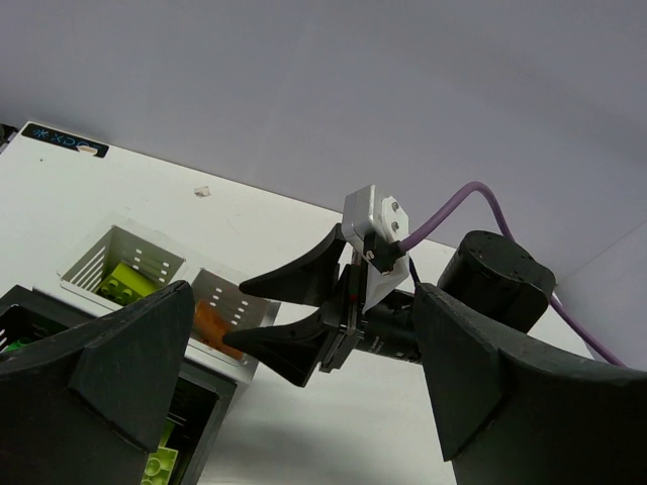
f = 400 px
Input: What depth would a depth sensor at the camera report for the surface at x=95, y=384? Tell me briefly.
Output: Approximately 8.5 cm.
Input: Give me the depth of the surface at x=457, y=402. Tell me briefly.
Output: Estimated at 10.2 cm.
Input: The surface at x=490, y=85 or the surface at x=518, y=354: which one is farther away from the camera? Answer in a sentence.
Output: The surface at x=490, y=85 sits farther back.
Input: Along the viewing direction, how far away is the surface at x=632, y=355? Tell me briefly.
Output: Roughly 81.0 cm.
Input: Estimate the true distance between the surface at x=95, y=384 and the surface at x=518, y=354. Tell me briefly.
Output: Straight line: 8.9 cm.
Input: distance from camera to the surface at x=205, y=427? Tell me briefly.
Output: Roughly 29.1 cm from the viewpoint.
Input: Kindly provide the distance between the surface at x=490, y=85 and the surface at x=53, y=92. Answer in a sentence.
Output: I'd say 64.9 cm.
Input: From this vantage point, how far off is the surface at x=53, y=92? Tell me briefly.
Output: Looks like 56.4 cm.
